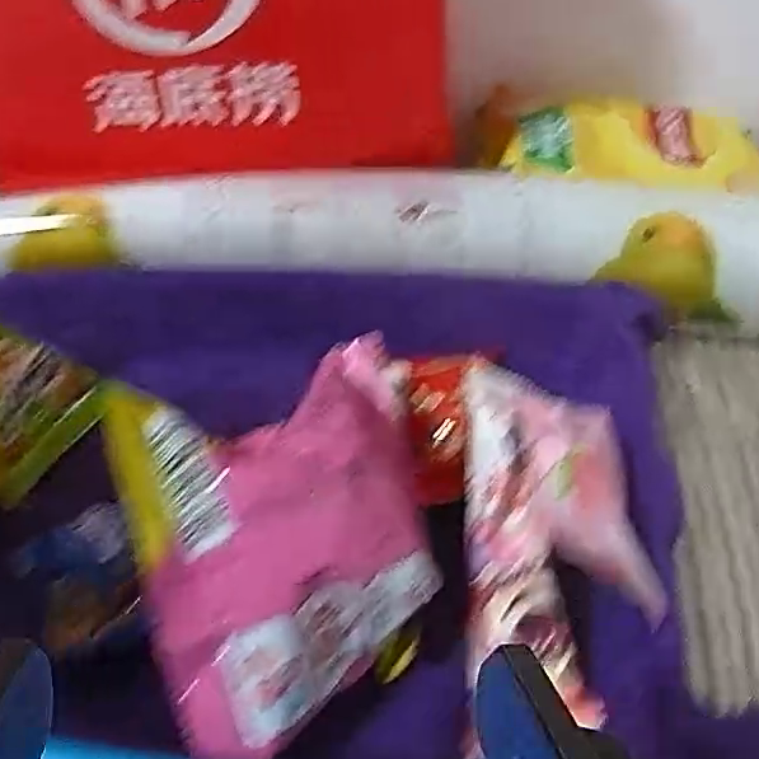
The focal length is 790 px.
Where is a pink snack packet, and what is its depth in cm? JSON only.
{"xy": [273, 607], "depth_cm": 18.8}
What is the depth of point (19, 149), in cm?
35.4
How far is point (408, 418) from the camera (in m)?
0.270
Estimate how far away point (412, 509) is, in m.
0.213
